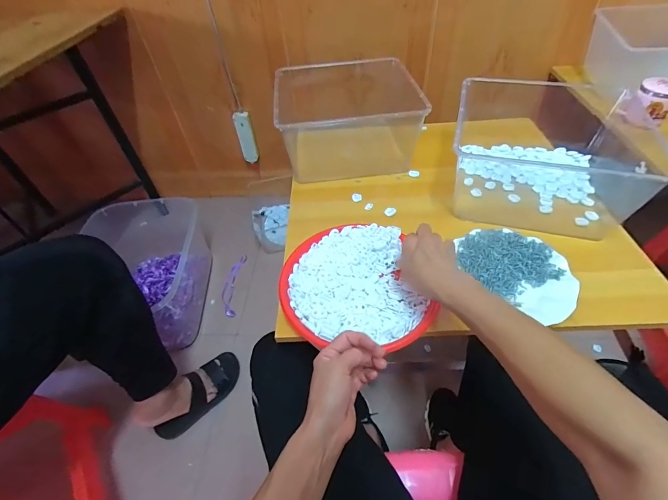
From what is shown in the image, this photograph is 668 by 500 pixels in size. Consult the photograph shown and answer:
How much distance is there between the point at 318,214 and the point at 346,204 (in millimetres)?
60

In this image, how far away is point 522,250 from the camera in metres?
0.536

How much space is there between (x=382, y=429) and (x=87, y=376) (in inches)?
34.66

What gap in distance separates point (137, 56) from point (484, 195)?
1022 millimetres

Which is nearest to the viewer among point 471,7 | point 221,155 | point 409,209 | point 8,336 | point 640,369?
point 8,336

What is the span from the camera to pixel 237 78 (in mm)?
1044

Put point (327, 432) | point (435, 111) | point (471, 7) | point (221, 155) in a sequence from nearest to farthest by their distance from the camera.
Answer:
point (327, 432) < point (471, 7) < point (435, 111) < point (221, 155)

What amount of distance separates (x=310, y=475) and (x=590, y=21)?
4.039 ft

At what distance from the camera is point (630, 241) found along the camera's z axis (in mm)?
559

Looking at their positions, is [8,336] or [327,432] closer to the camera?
[327,432]

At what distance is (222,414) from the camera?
883 mm

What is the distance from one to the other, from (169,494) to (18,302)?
627mm

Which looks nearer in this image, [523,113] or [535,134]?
[535,134]

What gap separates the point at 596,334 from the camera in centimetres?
96.8

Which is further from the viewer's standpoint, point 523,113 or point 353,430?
point 523,113

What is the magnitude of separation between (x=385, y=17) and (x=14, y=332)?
3.476ft

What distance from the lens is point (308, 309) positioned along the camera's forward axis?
0.479m

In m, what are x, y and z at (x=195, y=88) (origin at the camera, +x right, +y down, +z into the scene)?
(-0.453, -0.530, 1.102)

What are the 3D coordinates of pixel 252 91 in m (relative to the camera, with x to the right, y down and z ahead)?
(-0.265, -0.513, 1.092)

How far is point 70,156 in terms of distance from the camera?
101.6cm

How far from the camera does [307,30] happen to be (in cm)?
95.5

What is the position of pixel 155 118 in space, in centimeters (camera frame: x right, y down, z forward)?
(-59.6, -44.0, 112.7)

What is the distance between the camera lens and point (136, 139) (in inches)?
44.58
